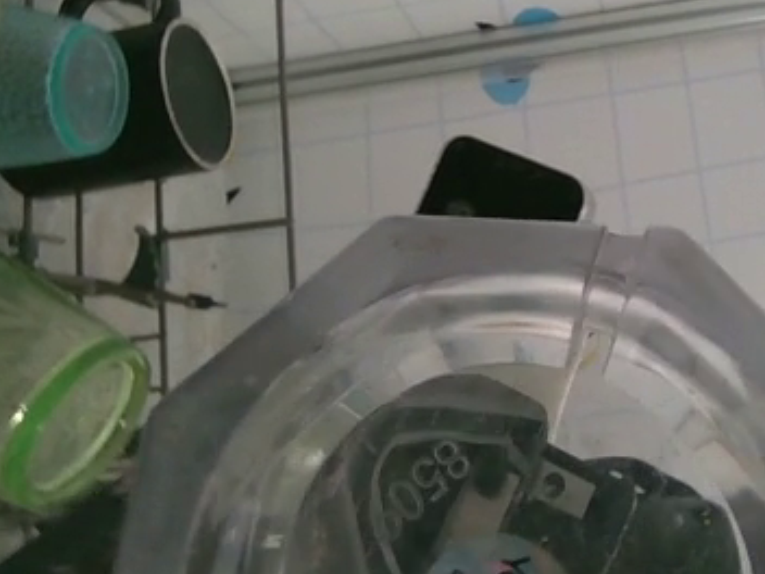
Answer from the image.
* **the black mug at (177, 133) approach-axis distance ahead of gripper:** 302 mm.
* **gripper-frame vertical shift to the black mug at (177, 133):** Down by 94 mm.
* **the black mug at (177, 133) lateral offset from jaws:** Left by 162 mm.
